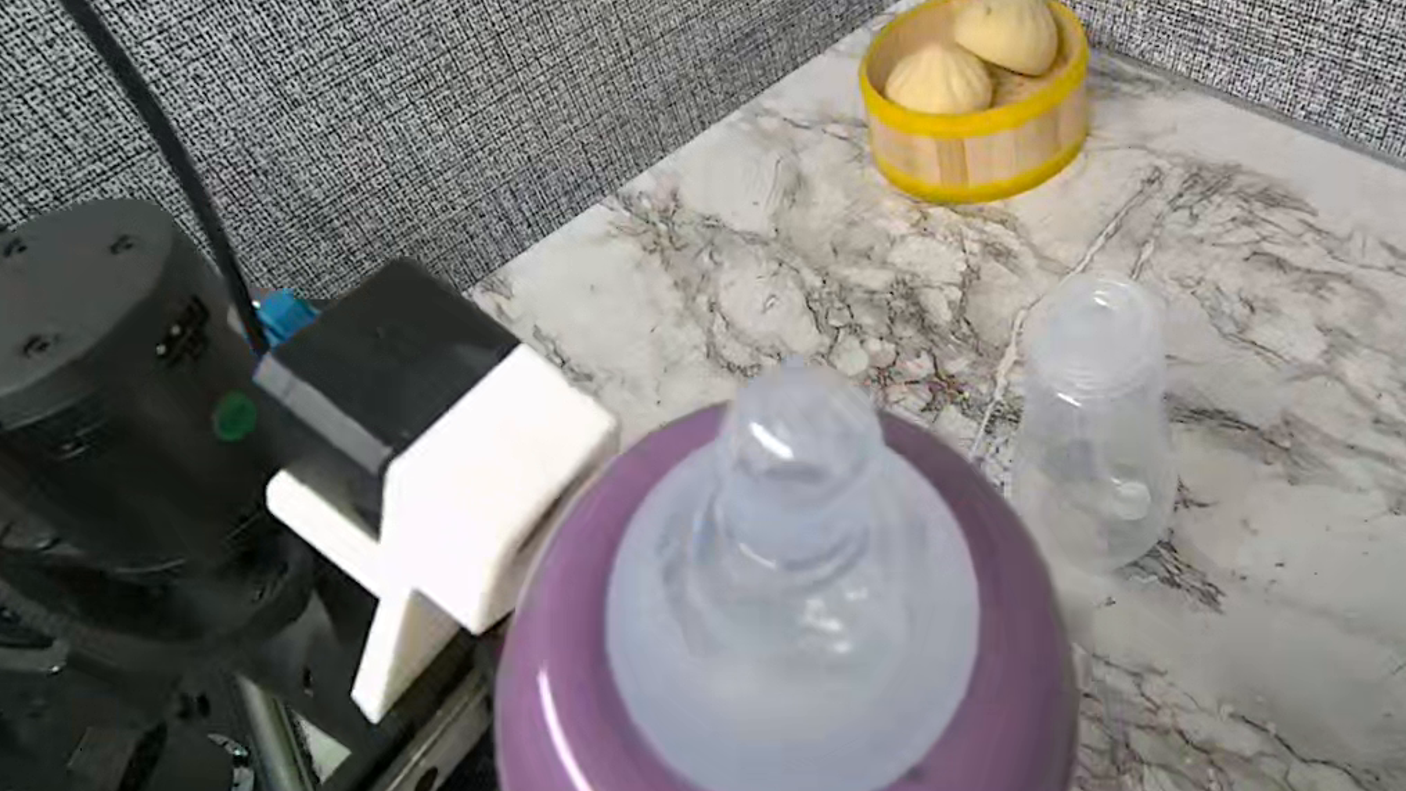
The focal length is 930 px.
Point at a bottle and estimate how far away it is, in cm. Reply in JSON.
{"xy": [1096, 452], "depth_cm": 39.9}
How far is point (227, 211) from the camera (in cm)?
65.9
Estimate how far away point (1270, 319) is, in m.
0.549
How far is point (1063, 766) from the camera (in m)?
0.099
